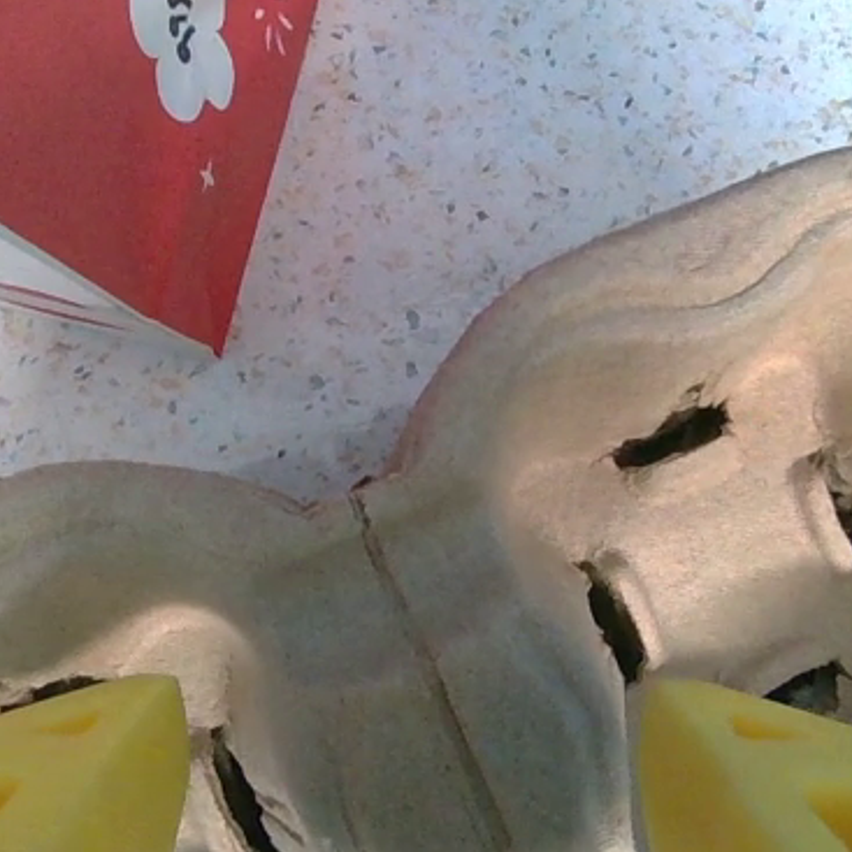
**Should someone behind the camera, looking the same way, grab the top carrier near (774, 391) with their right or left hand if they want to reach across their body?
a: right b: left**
b

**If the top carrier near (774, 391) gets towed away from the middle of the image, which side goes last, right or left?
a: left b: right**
a

